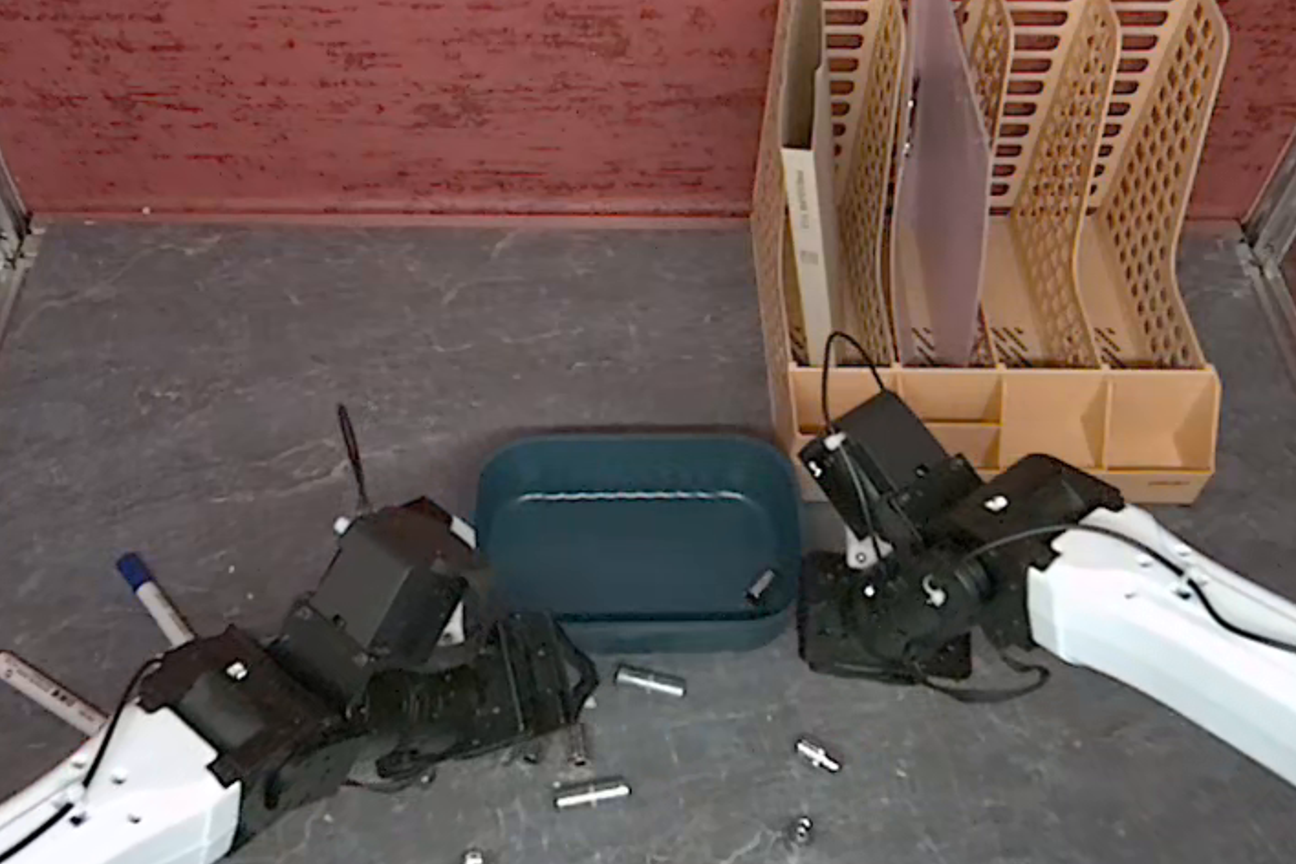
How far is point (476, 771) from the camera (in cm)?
90.5
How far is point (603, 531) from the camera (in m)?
1.03
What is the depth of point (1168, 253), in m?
1.08
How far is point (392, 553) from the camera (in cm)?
61.6
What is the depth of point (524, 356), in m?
1.14
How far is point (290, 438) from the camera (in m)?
1.08
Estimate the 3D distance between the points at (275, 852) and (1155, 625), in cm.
58.7
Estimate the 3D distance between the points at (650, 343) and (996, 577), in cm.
57.5
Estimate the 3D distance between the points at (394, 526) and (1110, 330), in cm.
75.6
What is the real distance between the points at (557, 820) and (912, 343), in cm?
51.5
